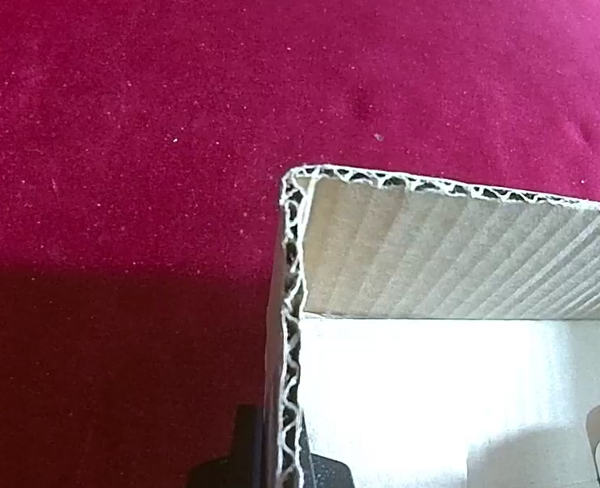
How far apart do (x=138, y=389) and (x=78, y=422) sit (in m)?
0.02

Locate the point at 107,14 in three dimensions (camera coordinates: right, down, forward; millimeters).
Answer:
(-92, -115, 211)

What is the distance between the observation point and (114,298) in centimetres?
15.3

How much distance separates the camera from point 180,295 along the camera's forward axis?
0.509 ft

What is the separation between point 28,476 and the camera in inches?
4.91

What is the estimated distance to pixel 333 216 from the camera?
4.43 inches

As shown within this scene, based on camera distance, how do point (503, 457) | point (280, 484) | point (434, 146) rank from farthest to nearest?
point (434, 146)
point (503, 457)
point (280, 484)

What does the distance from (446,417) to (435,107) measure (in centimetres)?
12.6

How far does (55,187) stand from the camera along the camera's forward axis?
0.17 m

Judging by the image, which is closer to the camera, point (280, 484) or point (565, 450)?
point (280, 484)

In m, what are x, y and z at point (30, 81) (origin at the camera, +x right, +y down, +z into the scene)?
(-0.120, -0.076, 0.189)

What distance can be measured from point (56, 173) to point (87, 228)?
0.096ft

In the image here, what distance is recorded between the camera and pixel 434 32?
8.73 inches

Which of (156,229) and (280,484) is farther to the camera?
(156,229)

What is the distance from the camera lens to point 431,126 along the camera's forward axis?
0.20 meters

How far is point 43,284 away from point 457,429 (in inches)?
5.72

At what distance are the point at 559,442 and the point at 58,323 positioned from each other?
17.4cm

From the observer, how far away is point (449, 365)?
15.0cm

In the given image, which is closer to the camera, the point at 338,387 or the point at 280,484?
the point at 280,484

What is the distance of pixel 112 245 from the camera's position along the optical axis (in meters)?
0.16

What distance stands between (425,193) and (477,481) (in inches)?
3.70

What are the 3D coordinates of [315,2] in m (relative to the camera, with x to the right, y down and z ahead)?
(0.009, -0.120, 0.223)

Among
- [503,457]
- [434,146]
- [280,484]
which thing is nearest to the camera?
[280,484]
